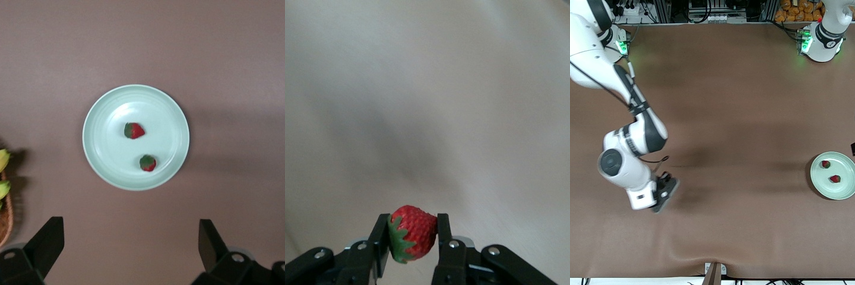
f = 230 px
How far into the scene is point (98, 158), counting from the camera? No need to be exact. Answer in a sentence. Point (98, 158) lies at roughly 18 inches from the camera.
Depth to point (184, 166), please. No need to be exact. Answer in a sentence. From the viewpoint of this photo, point (184, 166) is 18 inches away.
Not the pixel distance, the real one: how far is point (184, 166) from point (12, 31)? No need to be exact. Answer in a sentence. The 3D distance between point (184, 166) and point (12, 31) comes to 16 inches.
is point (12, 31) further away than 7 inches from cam Yes
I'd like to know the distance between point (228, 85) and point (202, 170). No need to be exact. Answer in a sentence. Going straight from point (228, 85) to point (202, 170) covers 7 inches.
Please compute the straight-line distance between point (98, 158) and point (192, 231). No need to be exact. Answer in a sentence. Measured point to point, point (98, 158) and point (192, 231) are 10 inches apart.
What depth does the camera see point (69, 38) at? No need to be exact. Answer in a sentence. The distance from the camera to point (69, 38) is 17 inches.
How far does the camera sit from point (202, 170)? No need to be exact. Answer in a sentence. The range from the camera to point (202, 170) is 18 inches.
